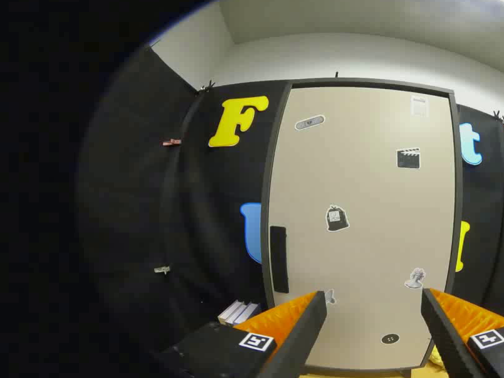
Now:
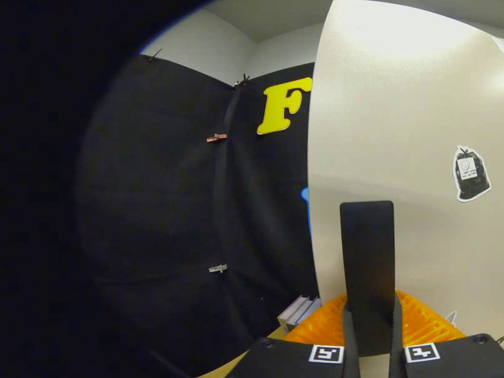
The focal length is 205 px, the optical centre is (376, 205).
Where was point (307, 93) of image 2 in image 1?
[260, 114]
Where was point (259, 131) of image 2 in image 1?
[211, 143]
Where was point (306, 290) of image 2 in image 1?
[241, 296]
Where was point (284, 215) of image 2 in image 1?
[222, 226]
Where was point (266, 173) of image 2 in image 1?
[210, 184]
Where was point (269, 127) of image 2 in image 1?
[220, 141]
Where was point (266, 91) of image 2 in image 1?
[224, 103]
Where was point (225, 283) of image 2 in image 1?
[169, 284]
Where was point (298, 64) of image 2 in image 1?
[260, 80]
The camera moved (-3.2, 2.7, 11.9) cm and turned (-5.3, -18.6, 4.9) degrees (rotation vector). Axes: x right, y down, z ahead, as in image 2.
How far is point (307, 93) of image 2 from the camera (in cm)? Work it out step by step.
Match in image 1: (260, 114)
Lens distortion: too large to triangulate
Depth by eye ≈ 74.5 cm
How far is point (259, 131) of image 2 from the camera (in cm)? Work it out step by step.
Match in image 1: (211, 143)
Lens distortion: too large to triangulate
Depth by eye ≈ 75.5 cm
